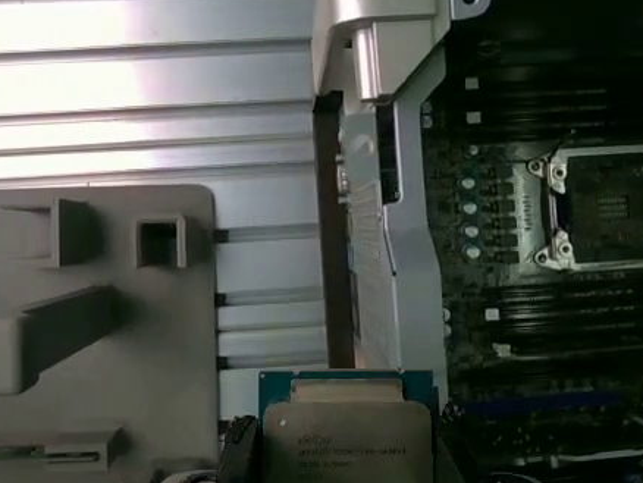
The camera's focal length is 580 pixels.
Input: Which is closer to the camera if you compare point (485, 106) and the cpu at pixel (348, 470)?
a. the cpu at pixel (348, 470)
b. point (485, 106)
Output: a. the cpu at pixel (348, 470)
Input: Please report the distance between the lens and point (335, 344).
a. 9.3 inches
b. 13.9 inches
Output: b. 13.9 inches
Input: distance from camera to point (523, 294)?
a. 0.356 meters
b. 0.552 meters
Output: a. 0.356 meters
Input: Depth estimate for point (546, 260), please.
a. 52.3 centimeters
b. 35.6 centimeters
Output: b. 35.6 centimeters
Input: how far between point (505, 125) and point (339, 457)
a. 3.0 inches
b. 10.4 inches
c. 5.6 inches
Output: b. 10.4 inches
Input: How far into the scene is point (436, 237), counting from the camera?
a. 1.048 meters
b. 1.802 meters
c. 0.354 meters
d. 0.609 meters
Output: c. 0.354 meters
